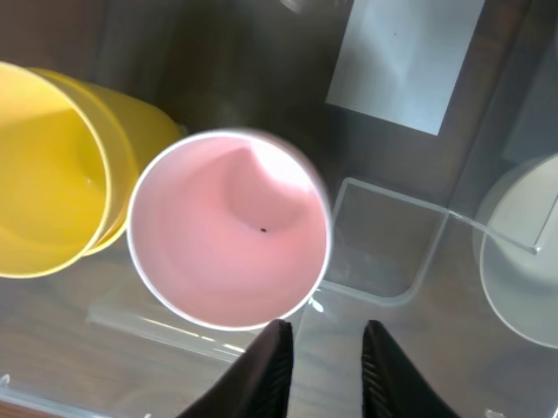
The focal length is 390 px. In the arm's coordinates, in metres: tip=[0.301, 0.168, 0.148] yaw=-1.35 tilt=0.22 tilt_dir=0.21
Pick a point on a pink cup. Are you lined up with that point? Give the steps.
Pink cup: at (229, 223)
Where the gripper would land: (323, 214)
Gap right in the picture ≈ -0.051 m
Gap up in the picture ≈ 0.004 m
Picture right, in the arm's axes = (cos(yaw), sin(yaw)) = (cos(-1.35), sin(-1.35)) = (0.219, -0.976)
Picture up, in the arm's axes = (-sin(yaw), cos(yaw)) = (0.976, 0.219)
Move = gap right · picture right + gap up · picture up = -0.051 · (0.219, -0.976) + 0.004 · (0.976, 0.219) = (-0.007, 0.051) m
New position = tip + move = (0.301, 0.168) + (-0.007, 0.051) = (0.294, 0.219) m
Distance to move = √((-0.007)² + 0.051²) = 0.051 m
Lined up (within 0.02 m)? 0.051 ≥ 0.02, so no
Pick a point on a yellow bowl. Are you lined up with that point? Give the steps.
Yellow bowl: at (57, 139)
Where the gripper would land: (323, 214)
Gap right in the picture ≈ -0.130 m
Gap up in the picture ≈ 0.050 m
Picture right, in the arm's axes = (cos(yaw), sin(yaw)) = (cos(-1.35), sin(-1.35)) = (0.219, -0.976)
Picture up, in the arm's axes = (-sin(yaw), cos(yaw)) = (0.976, 0.219)
Move = gap right · picture right + gap up · picture up = -0.130 · (0.219, -0.976) + 0.050 · (0.976, 0.219) = (0.020, 0.138) m
New position = tip + move = (0.301, 0.168) + (0.020, 0.138) = (0.321, 0.306) m
Distance to move = √(0.020² + 0.138²) = 0.139 m
Lined up (within 0.02 m)? 0.139 ≥ 0.02, so no
